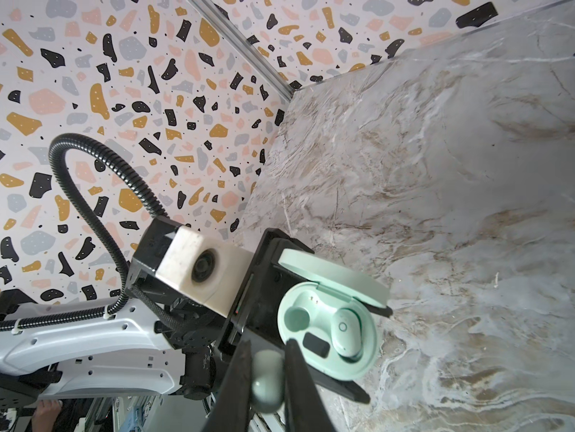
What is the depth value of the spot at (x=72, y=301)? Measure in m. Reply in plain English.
In camera coordinates, the spot at (x=72, y=301) has a depth of 0.585m.

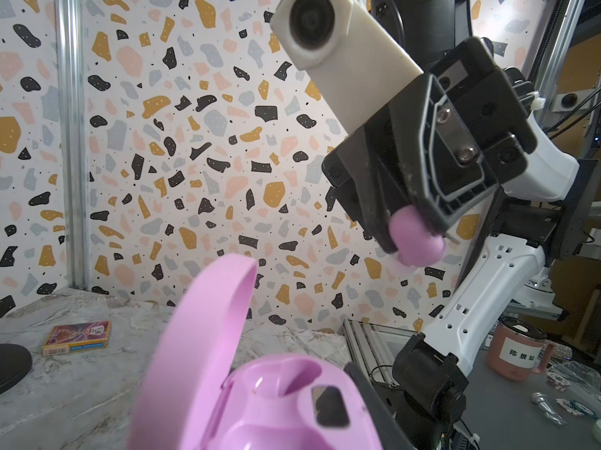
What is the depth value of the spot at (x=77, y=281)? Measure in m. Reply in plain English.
In camera coordinates, the spot at (x=77, y=281) has a depth of 0.636m.

